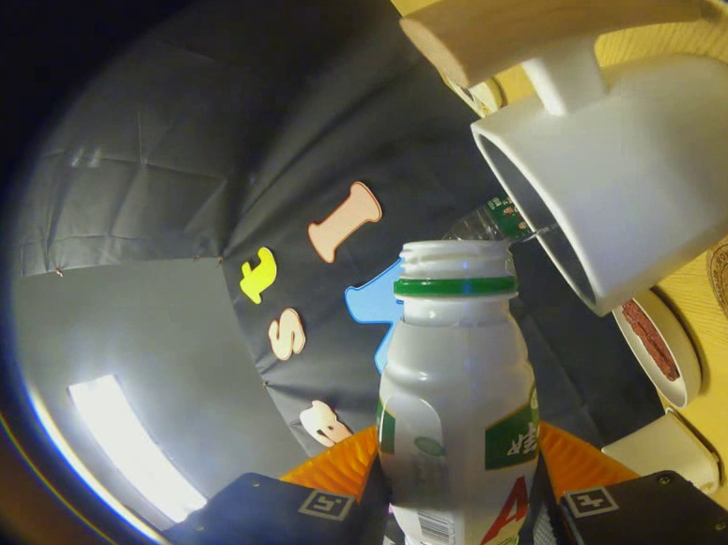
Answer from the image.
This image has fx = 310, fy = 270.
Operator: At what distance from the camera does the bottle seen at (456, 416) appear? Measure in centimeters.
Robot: 7.2 centimeters
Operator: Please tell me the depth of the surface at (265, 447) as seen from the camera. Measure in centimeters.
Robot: 122.7 centimeters
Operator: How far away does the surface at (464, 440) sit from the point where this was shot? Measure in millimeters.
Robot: 71 millimeters
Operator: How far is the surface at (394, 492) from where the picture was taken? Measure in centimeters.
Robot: 8.6 centimeters
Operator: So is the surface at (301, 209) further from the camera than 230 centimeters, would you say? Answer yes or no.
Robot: no
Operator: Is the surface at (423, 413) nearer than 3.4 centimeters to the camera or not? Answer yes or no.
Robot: no
